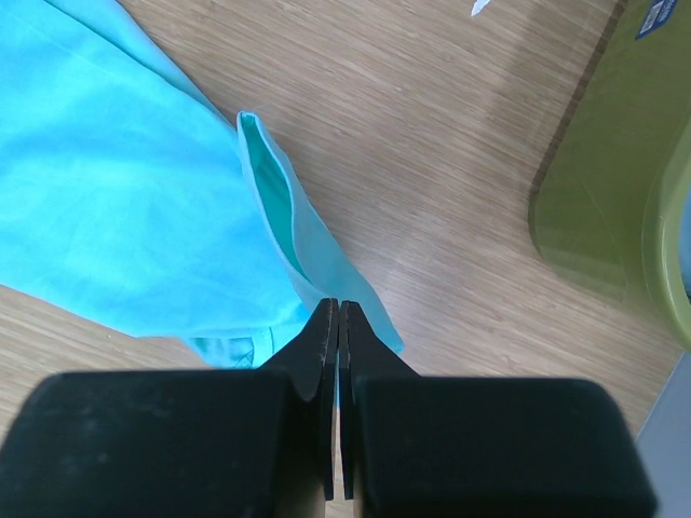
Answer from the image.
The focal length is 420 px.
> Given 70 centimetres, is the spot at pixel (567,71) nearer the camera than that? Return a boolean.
true
